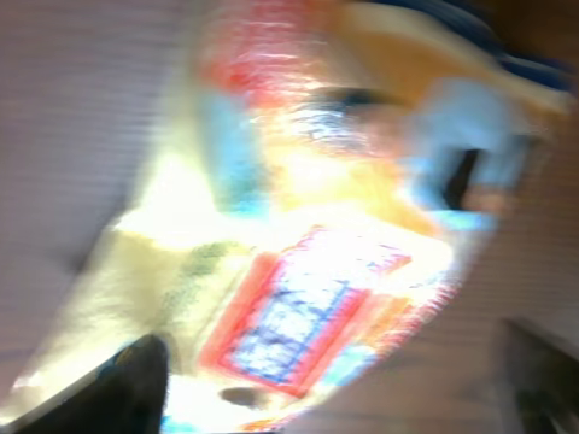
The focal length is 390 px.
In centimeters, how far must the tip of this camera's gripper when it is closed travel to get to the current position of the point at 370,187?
4.8

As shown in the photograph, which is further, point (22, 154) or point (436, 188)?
point (22, 154)

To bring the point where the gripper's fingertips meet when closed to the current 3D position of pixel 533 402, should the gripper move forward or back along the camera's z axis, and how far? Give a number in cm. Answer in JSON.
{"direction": "back", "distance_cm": 2.2}

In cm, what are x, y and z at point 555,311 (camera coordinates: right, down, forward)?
(14.9, 5.3, 20.5)

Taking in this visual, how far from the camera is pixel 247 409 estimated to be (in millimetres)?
161

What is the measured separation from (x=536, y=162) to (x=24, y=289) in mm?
233

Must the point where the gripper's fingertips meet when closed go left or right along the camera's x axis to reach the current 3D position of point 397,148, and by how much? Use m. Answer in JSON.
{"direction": "right", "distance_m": 0.022}

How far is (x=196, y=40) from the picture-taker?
5.14 inches

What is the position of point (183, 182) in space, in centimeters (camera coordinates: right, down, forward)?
(-4.1, -1.3, 15.6)

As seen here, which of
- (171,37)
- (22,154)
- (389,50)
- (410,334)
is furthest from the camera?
(410,334)

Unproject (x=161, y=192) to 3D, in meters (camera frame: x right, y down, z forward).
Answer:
(-0.050, -0.010, 0.160)

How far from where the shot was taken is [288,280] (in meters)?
0.13

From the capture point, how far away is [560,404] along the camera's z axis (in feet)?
0.20

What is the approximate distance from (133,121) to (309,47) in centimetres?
7.7

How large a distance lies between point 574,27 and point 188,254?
0.17 m

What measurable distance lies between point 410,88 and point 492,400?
0.24m

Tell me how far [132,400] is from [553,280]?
0.672 feet

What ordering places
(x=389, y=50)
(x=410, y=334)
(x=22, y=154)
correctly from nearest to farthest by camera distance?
1. (x=389, y=50)
2. (x=22, y=154)
3. (x=410, y=334)

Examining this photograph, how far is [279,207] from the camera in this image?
117mm

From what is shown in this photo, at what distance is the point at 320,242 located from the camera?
12.2 cm

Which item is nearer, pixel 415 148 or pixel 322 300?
pixel 415 148

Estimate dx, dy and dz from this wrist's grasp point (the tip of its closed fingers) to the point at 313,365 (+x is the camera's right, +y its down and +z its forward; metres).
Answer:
(0.001, 0.023, 0.057)

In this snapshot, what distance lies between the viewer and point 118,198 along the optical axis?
0.16 meters

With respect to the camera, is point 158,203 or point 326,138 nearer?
point 326,138

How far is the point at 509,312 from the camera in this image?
0.20m

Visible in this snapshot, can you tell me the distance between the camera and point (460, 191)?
11.4cm

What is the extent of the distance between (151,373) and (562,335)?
23.5 cm
